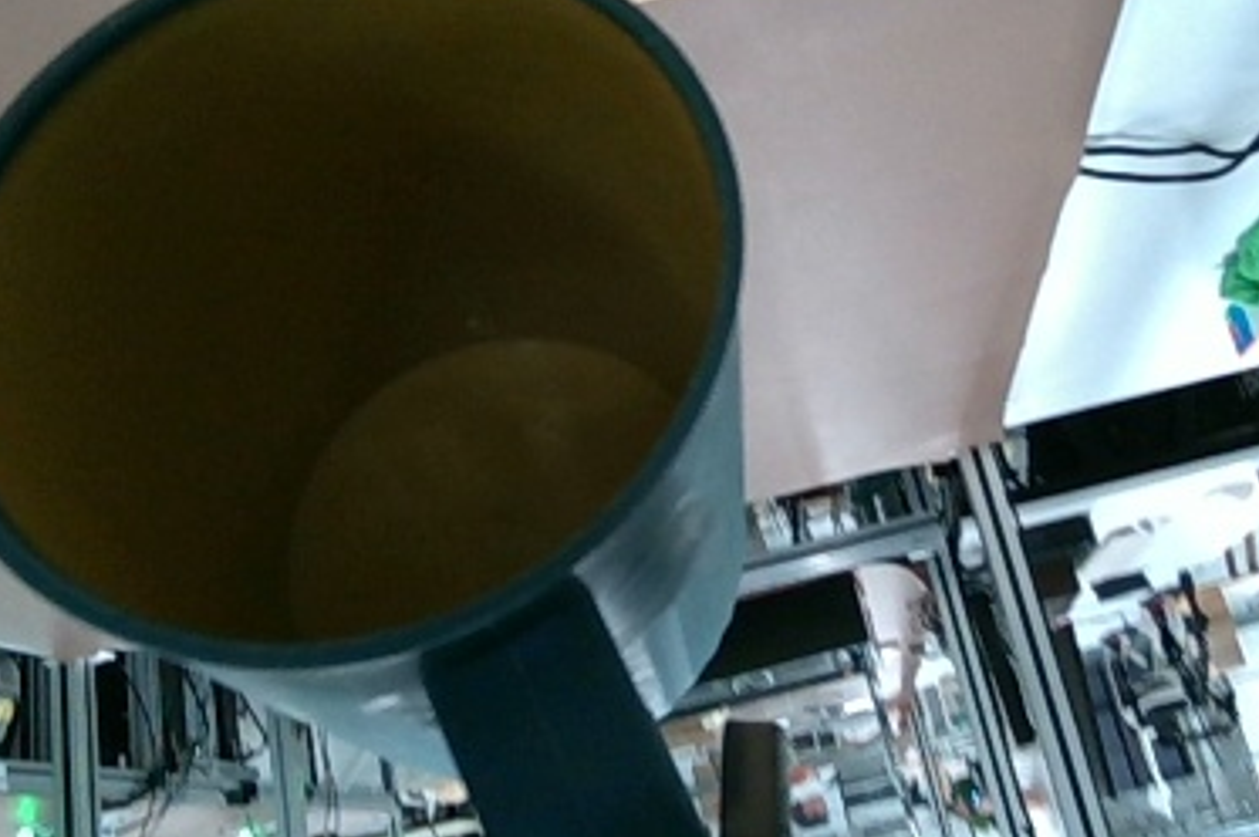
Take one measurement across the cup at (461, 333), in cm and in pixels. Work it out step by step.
True size ≈ 7.4 cm
Endpoints: (226, 679), (663, 37)
Size in pixels = √((663 − 226)² + (679 − 37)²) = 777 px
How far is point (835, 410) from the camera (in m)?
1.371
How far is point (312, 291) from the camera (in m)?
0.187
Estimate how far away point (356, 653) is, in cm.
11.3
